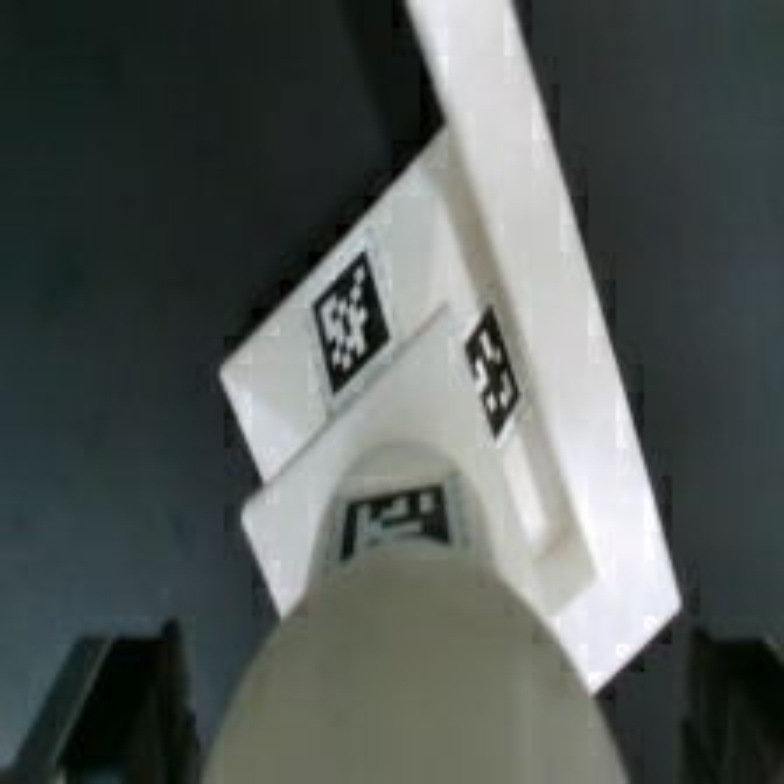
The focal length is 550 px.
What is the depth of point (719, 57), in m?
0.177
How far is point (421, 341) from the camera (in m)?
0.124
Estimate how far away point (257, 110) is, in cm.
17.6
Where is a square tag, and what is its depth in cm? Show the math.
Location: (355, 334)
Edges: (314, 331), (390, 318)
Span in the image = √((390 − 314)² + (331 − 318)²) = 77 px
True span ≈ 2.4 cm
Distance = focal length × true span / span in the image = 550 × 2.4 / 77 = 17.1 cm
